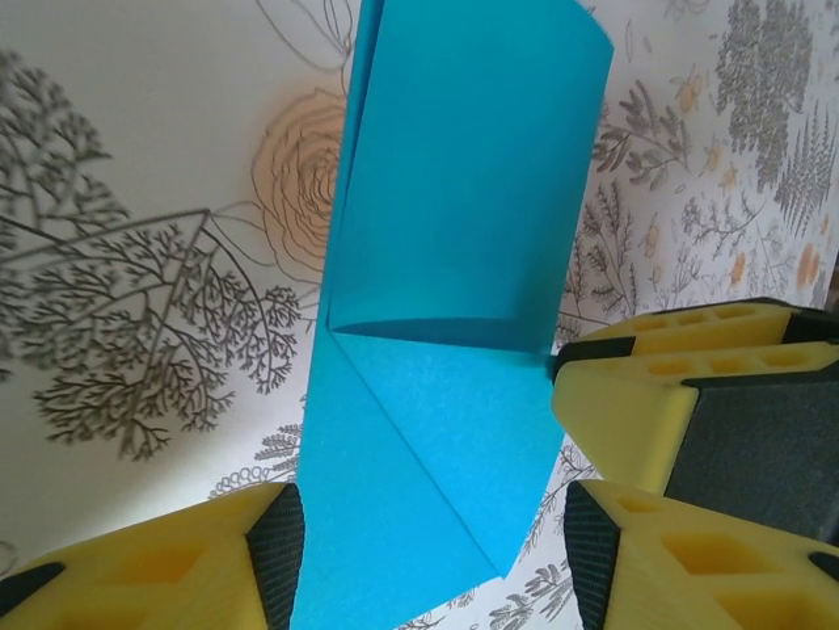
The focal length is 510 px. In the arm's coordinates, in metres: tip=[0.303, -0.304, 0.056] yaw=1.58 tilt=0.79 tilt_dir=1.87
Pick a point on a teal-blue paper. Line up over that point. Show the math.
Teal-blue paper: pixel (433, 433)
Where the gripper would land: (317, 433)
Gap right in the image ≈ 0.037 m
Gap up in the image ≈ -0.014 m
Image right, in the arm's axes = (cos(yaw), sin(yaw)) = (cos(1.58), sin(1.58)) = (-0.009, 1.000)
Image up, in the arm's axes = (-sin(yaw), cos(yaw)) = (-1.000, -0.009)
Move = gap right × image right + gap up × image up = 0.037 × (-0.009, 1.000) + (-0.014) × (-1.000, -0.009) = (0.014, 0.037) m
Goal = tip + move = (0.303, -0.304) + (0.014, 0.037) = (0.317, -0.267) m
Distance to move = √(0.014² + 0.037²) = 0.040 m
Lined up before the move (within 0.02 m)? 0.040 ≥ 0.02, so no
